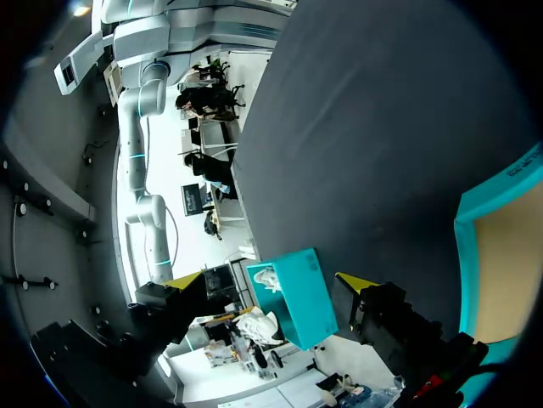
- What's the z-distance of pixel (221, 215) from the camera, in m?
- About 3.323 m.
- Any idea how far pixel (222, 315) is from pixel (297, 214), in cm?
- About 232.2 cm.
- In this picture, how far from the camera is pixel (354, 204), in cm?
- About 35.7 cm.
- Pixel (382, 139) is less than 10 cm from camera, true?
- No.
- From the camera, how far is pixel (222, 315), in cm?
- About 217.0 cm.
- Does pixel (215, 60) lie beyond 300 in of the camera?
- No.
